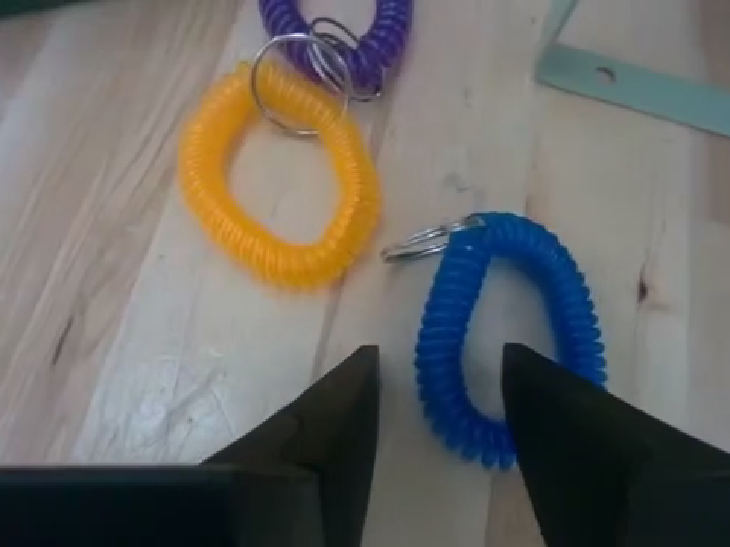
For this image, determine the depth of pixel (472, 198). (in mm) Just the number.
125
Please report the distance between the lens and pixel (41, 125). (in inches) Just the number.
4.9
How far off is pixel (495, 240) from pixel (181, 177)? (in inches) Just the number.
3.0
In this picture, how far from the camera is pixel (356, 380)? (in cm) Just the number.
8.5
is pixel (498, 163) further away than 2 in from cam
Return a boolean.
true
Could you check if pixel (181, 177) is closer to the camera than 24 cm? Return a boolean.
true
